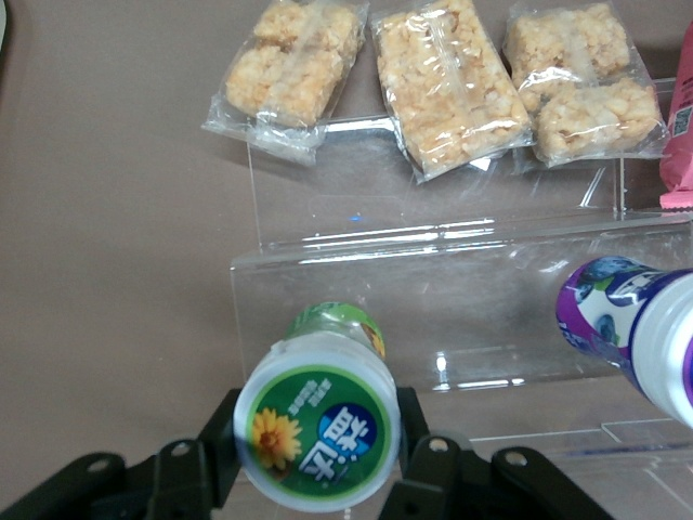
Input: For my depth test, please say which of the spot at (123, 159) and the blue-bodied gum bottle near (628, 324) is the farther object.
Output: That's the spot at (123, 159).
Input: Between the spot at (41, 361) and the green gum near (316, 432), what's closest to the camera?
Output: The green gum near (316, 432), it seems.
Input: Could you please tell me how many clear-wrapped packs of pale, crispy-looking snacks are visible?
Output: Three packs
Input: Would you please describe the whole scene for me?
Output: Clear plastic trays or stands sit on a plain grey-brown surface, with wrapped pale snacks along the top and part of a pink package at the right edge. A white-capped bottle with a green label on its lid is between the black gripper fingers at the bottom. Another white-capped bottle, with a blue and purple label, lies on its side at the right.
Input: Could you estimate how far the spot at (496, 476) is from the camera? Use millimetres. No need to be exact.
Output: Roughly 99 millimeters from the viewpoint.
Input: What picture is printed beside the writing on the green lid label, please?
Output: A yellow-orange flower
